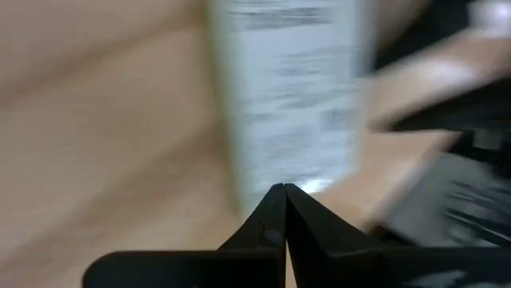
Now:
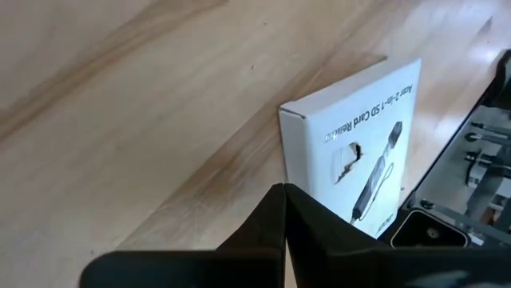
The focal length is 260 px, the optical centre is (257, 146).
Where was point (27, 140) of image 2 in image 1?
[108, 65]
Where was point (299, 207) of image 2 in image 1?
on the gripper
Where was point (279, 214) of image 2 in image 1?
on the gripper
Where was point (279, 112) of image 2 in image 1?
moved
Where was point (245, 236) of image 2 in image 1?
on the gripper
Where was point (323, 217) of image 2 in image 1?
on the gripper
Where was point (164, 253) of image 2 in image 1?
on the gripper
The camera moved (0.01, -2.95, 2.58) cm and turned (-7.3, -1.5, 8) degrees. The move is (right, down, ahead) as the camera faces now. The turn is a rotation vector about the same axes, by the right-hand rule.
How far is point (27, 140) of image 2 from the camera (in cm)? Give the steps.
In image 1: (108, 65)
Lens distortion: small
With the camera's turn undone = (108, 65) rotated by (7.3, 1.5, -8) degrees = (98, 51)
Shift in y = 51 − 140 = -89 px
Pixels from centre = 51 − 146 = -95 px
Depth = (focal length × move down − pixels from centre × move ahead) ÷ shift = (260 × (-2.95) − (-95) × 2.58) ÷ (-89) = (-767 − (-245.1)) ÷ (-89) = -521.9 ÷ (-89) = 5.9 cm
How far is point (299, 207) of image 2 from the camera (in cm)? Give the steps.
In image 1: it moves with the camera, so can't triangulate
Depth by eye ≈ 8.2 cm
